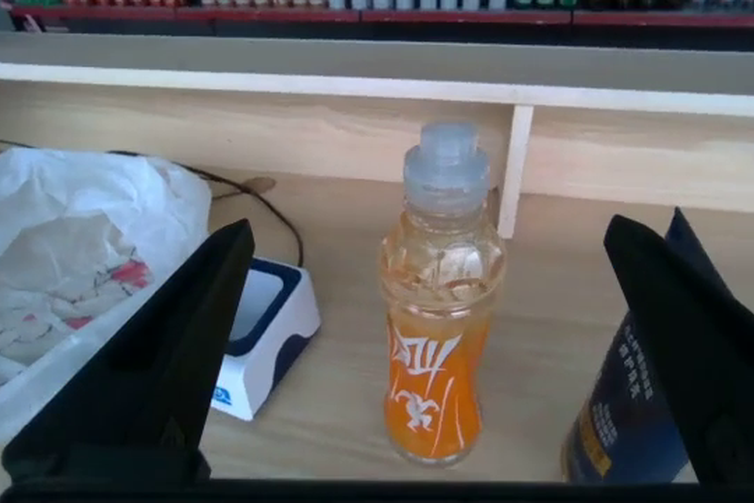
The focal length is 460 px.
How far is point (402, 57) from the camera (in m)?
0.482
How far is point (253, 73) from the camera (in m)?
0.468
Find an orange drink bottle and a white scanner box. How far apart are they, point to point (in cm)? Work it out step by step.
Orange drink bottle: pixel (441, 350), depth ≈ 24.5 cm
White scanner box: pixel (264, 336), depth ≈ 33.7 cm
Gap across the image ≈ 12.3 cm
Depth gap = 33.7 − 24.5 = 9.2 cm
Distance = √(gap across the image² + depth gap²) = √(12.3² + 9.2²) = 15.4 cm
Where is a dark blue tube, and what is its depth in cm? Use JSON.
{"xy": [631, 412], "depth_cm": 22.2}
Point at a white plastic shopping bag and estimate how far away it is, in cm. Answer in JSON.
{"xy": [52, 280], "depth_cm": 48.7}
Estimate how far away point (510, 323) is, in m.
0.427
